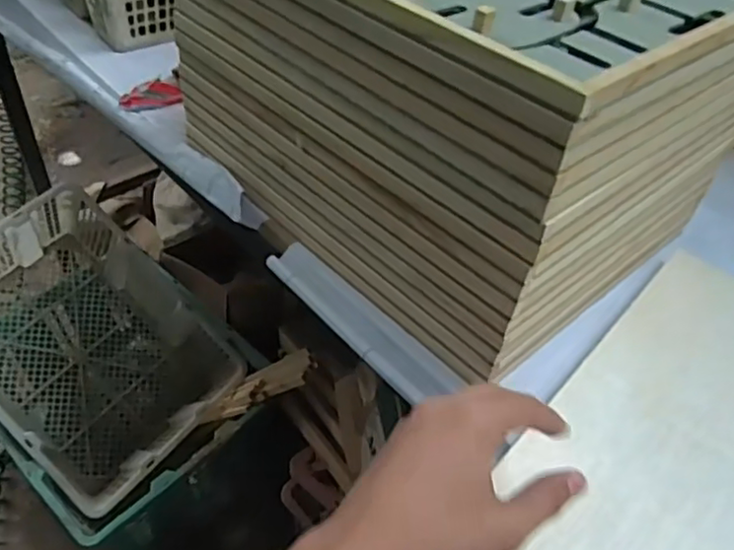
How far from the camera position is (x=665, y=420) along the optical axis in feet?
1.471

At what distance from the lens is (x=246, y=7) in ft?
1.590

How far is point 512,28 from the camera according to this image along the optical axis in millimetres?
392

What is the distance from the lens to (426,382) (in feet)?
1.569

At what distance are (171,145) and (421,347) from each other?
353mm

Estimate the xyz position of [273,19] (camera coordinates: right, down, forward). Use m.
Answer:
(-0.070, -0.190, 0.466)

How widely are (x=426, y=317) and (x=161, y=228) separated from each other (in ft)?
3.523

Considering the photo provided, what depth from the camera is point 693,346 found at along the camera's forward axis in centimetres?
49.1

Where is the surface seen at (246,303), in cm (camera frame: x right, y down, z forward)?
(-22.5, 5.1, 114.9)

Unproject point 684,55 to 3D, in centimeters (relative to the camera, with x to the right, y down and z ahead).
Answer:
(16.8, -11.8, 35.5)

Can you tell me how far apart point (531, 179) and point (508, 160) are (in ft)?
0.058

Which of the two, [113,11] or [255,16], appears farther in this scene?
[113,11]

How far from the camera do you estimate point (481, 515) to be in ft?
0.938

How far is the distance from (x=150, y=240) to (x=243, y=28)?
1.052 metres

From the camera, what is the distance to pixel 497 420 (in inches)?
12.25

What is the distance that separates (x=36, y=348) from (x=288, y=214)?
0.834 meters

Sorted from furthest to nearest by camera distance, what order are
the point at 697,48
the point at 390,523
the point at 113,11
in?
the point at 113,11, the point at 697,48, the point at 390,523

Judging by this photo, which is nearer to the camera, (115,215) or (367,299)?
(367,299)

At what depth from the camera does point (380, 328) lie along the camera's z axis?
507 mm

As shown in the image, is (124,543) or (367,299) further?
(124,543)

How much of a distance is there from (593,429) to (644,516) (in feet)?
0.201

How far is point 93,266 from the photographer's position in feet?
4.075

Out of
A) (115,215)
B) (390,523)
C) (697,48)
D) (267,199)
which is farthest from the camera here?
(115,215)
